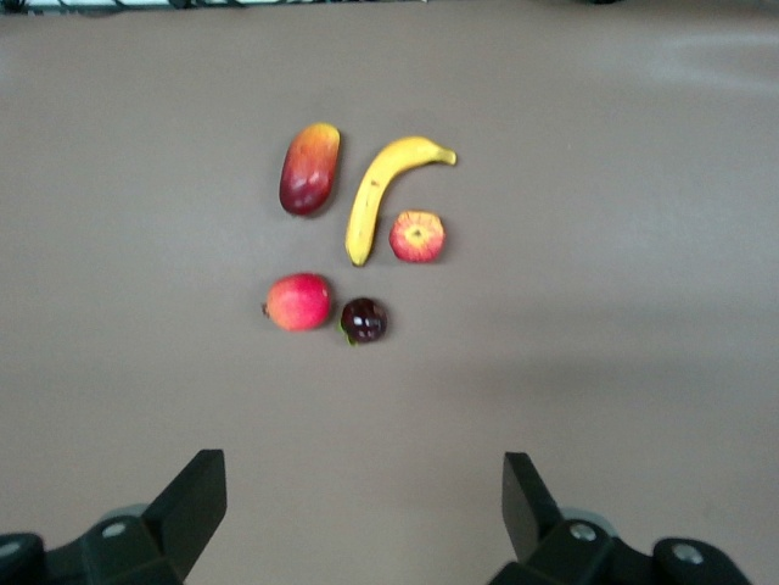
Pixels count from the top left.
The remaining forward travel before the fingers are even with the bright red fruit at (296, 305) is 41.6 cm.
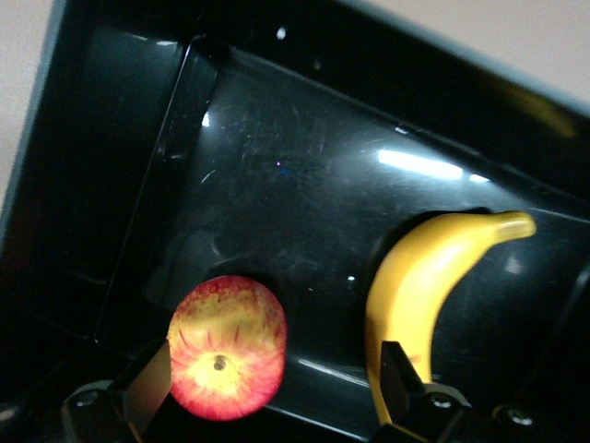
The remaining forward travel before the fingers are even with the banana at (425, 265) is 4.0 cm.
